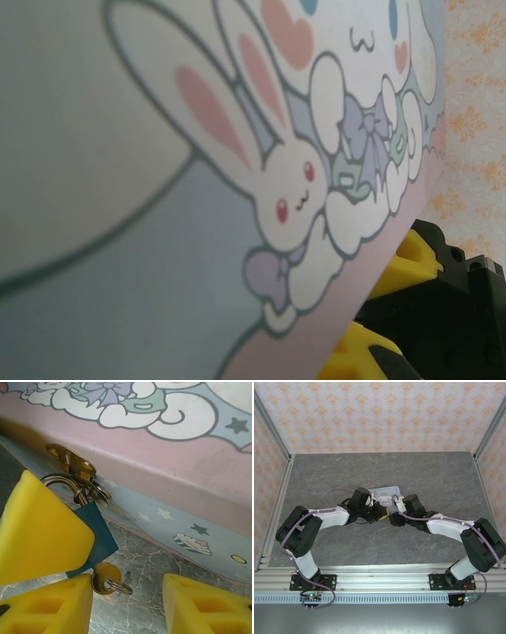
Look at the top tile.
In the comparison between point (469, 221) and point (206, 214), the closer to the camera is point (206, 214).
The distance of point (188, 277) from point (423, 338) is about 13 cm.
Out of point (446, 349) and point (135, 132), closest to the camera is point (135, 132).
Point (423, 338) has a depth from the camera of 13 cm.
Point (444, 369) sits 12 cm from the camera.
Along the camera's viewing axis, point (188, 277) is 4 cm out.
